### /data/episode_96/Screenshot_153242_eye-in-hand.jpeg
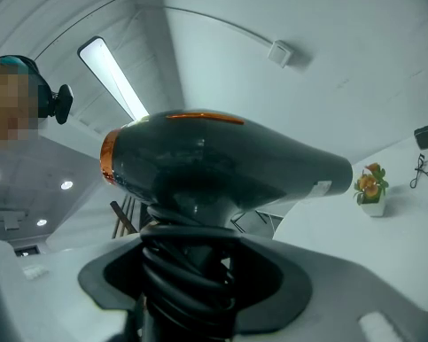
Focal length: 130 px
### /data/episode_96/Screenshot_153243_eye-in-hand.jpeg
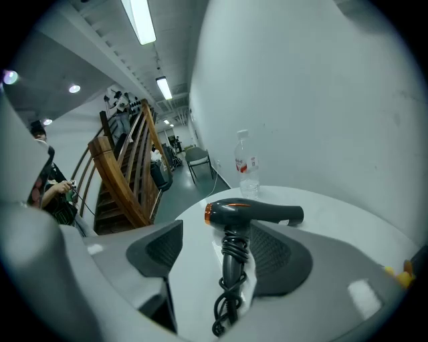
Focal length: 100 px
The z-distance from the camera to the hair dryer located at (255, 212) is 185 mm.
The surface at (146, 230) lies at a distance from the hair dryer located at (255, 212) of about 187 mm.
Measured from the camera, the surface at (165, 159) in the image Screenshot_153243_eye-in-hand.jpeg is 2638 mm away.
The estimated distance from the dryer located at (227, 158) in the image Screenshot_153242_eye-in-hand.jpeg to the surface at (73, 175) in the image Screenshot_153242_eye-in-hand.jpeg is 3563 mm.
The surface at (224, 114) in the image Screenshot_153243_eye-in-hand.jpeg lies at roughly 932 mm from the camera.
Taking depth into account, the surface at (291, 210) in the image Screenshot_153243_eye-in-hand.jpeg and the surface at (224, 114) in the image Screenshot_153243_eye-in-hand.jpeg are 994 mm apart.
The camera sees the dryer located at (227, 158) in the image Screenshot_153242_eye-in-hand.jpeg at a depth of 82 mm.
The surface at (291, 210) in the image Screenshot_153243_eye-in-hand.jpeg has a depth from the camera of 189 mm.
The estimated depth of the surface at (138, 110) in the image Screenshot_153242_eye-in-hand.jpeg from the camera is 1177 mm.
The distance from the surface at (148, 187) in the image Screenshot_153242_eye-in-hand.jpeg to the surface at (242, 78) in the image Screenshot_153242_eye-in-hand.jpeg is 879 mm.
